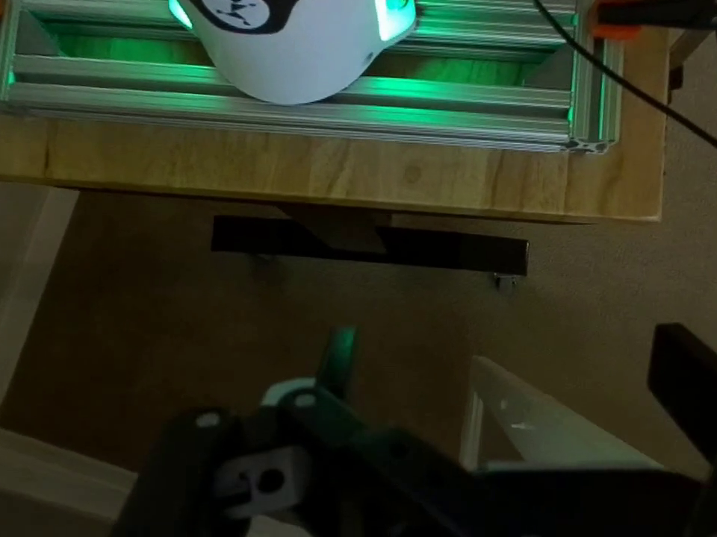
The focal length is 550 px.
In terms of depth, which comes first from the camera: point (355, 311) or the wooden table at (355, 171)? wooden table at (355, 171)
Is point (613, 327) nearer than 300 centimetres to the camera or not? Write 1 for yes and 0 for no. 1
For this image, is the camera closer to point (350, 180) or not, when compared with point (137, 424)? Write 1 for yes and 0 for no. 1
